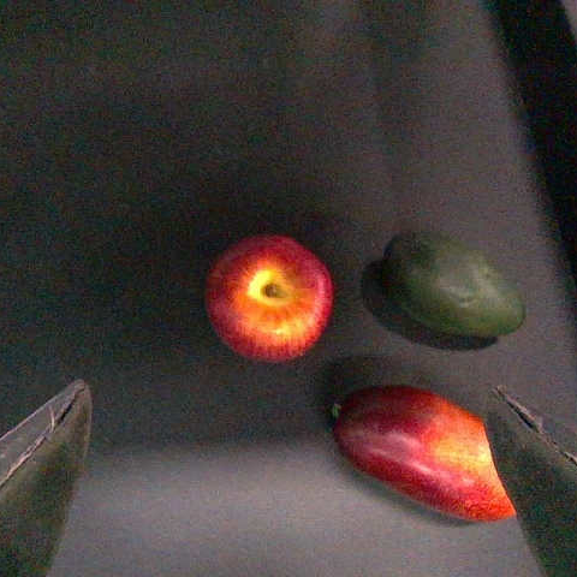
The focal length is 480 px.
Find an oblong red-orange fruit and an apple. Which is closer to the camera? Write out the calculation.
Oblong red-orange fruit: pixel (422, 451), depth ≈ 26.0 cm
Apple: pixel (268, 296), depth ≈ 29.0 cm
Compare the depths: 26.0 < 29.0
Closer to the camera: oblong red-orange fruit
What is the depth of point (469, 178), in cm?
37.2
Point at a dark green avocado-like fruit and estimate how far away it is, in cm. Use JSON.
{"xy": [453, 286], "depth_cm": 30.0}
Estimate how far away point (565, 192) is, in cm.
33.6
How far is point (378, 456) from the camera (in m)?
0.268
